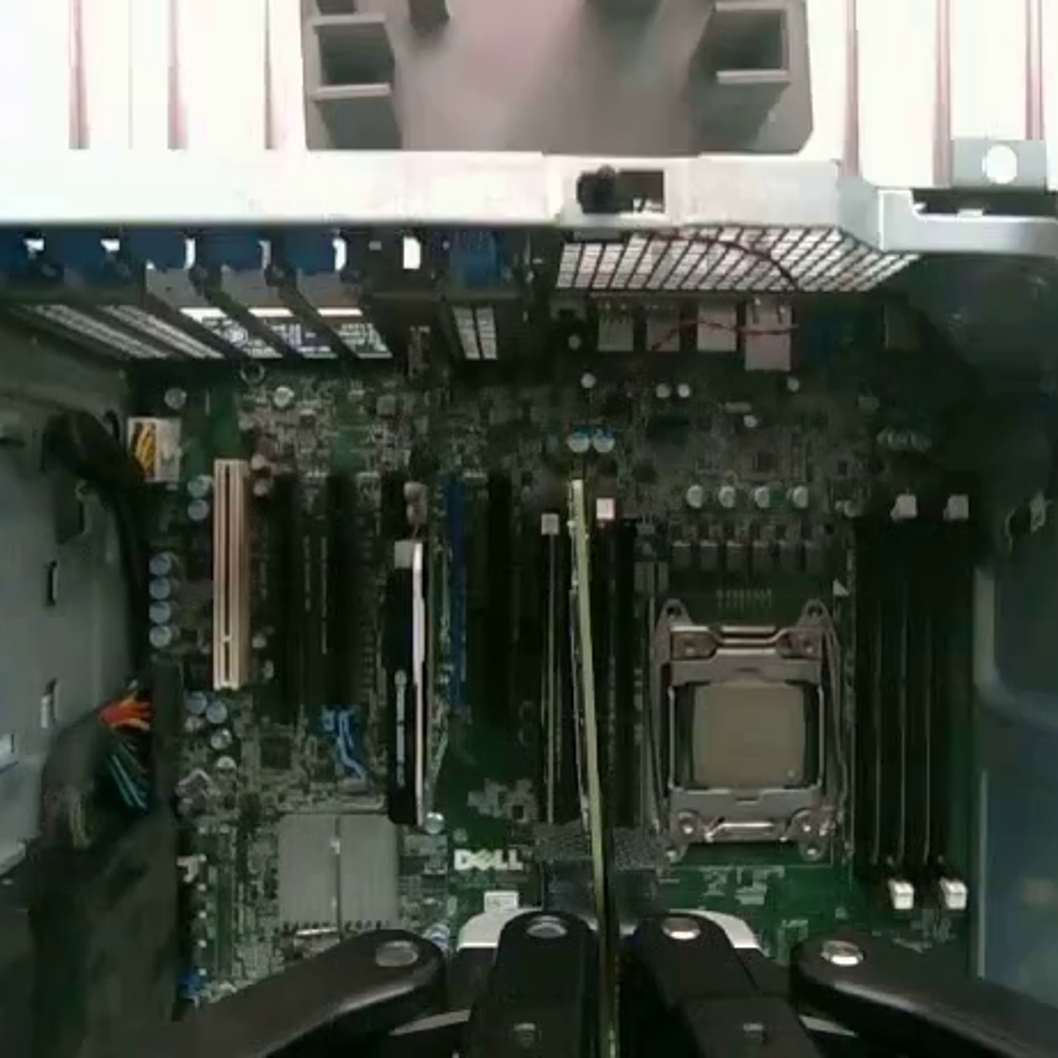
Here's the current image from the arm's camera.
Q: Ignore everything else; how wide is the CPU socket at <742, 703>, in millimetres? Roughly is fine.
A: About 70 mm.
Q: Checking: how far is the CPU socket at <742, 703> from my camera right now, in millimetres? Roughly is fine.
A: 349 mm from the camera.
